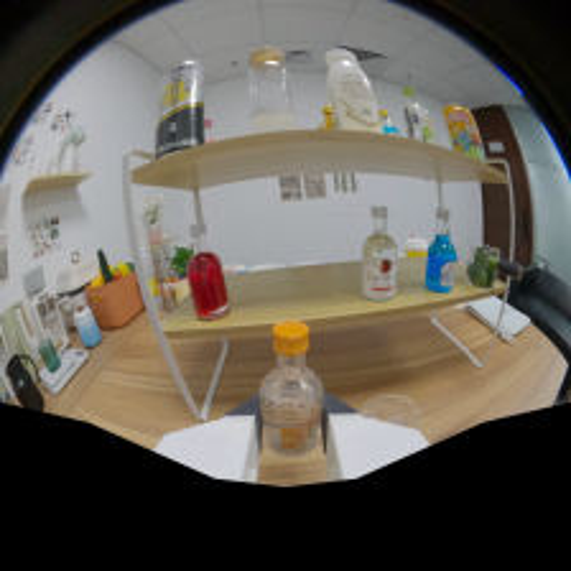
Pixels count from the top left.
Q: Find the distance between the shelf at (319, 146) and the camera. Answer in centimetres. Answer in a sentence.
A: The shelf at (319, 146) sits about 17.3 centimetres away.
Q: which is deeper pixel (245, 146) or the orange-capped bottle at (291, 401)
Tell me briefly.
A: Probably pixel (245, 146).
Q: Give me the range from the camera to the red bottle at (207, 284). Answer in centimetres. Tell me briefly.
A: Roughly 21.1 centimetres from the viewpoint.
Q: Would you say pixel (210, 386) or pixel (401, 251) is farther from the camera? Answer in a sentence.
A: It's pixel (401, 251).
Q: Find which of pixel (238, 404) and pixel (340, 452) lies farther from the camera. Answer in a sentence.
A: Pixel (238, 404) is further away.
